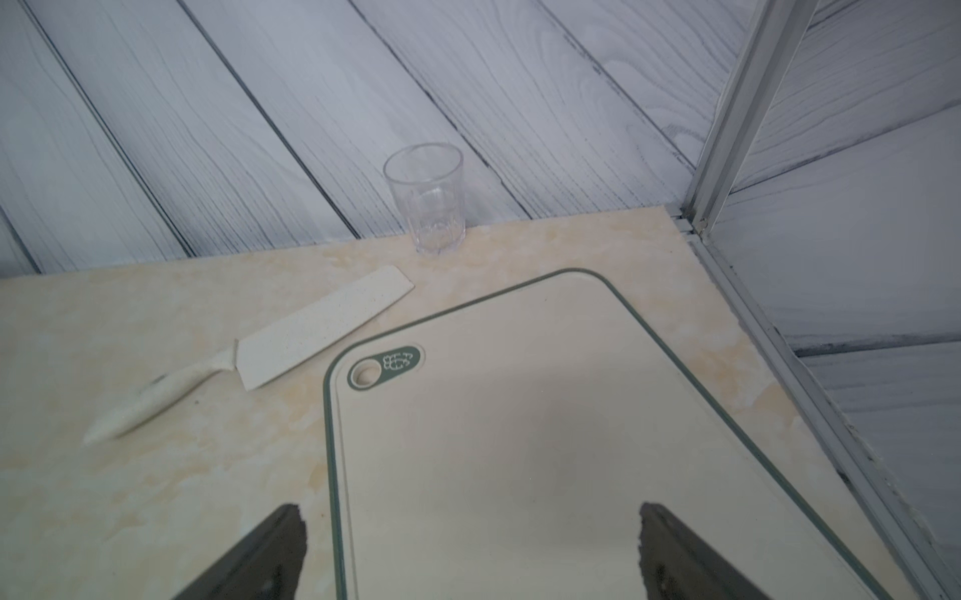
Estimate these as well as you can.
Quick sanity check: is the knife closer than 50 centimetres to the end effector tips?
yes
With a tolerance of 4 centimetres, is the gripper pointed at the cutting board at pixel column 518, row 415?
no
How much farther forward along the gripper's pointing direction is the cutting board than the fingertips, in cm? Tell me briefly.
13.3 centimetres along the approach axis.
